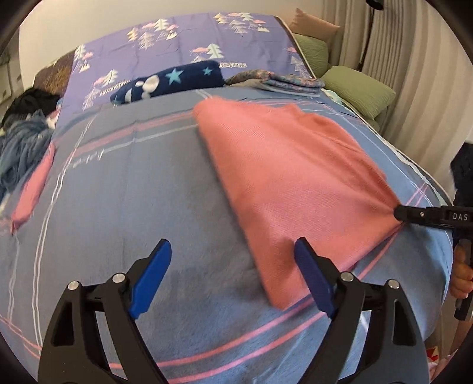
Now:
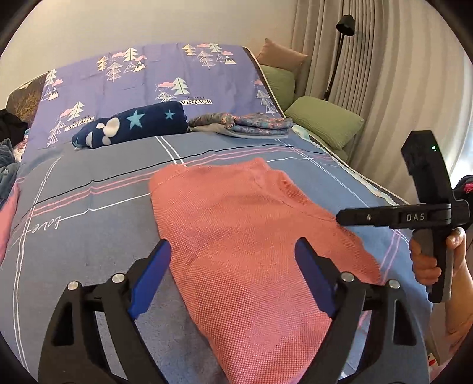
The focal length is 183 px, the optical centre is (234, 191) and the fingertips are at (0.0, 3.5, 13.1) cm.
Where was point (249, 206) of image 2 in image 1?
[285, 135]
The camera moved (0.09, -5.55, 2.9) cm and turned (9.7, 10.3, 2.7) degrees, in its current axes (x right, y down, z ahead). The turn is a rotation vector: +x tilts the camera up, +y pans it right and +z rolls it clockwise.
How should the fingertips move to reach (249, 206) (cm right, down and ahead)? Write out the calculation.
Match in image 1: (285, 135)
Lens distortion: too large to triangulate
Depth ≈ 21.0 cm
Right of the camera = (x - centre x) × depth / focal length = (249 - 234) × 21.0 / 183 = 1.7 cm
Down from the camera = (y - centre y) × depth / focal length = (206 - 191) × 21.0 / 183 = 1.7 cm
Offset = (right, down, depth) - fingertips = (1.7, 1.7, 21.0) - (0.0, 3.5, 13.1) = (1.7, -1.8, 7.9) cm
Is that point where the fingertips would close? no
